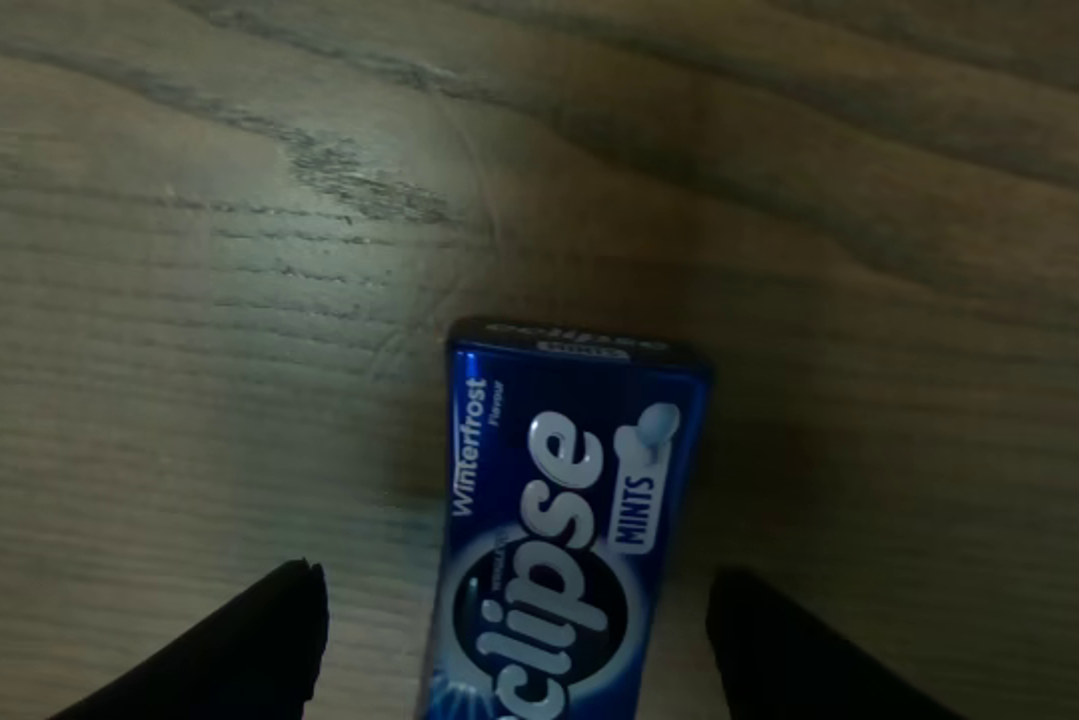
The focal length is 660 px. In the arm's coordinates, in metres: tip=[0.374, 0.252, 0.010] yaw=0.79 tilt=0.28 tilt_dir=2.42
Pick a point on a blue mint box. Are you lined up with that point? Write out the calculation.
Blue mint box: at (560, 541)
Spot straight below the gripper: (528, 567)
Error right in the image ~ 0.005 m
Error up in the image ~ 0.005 m
Image right, in the arm's axes = (cos(yaw), sin(yaw)) = (cos(0.79), sin(0.79)) = (0.704, 0.710)
Image up, in the arm's axes = (-sin(yaw), cos(yaw)) = (-0.710, 0.704)
Move = error right * image right + error up * image up = 0.005 * (0.704, 0.710) + 0.005 * (-0.710, 0.704) = (0.000, 0.007) m
New position = tip + move = (0.374, 0.252) + (0.000, 0.007) = (0.374, 0.259) m
Distance to move = sqrt(0.000**2 + 0.007**2) = 0.007 m
Lined up (within 0.02 m)? 0.007 < 0.02, so yes
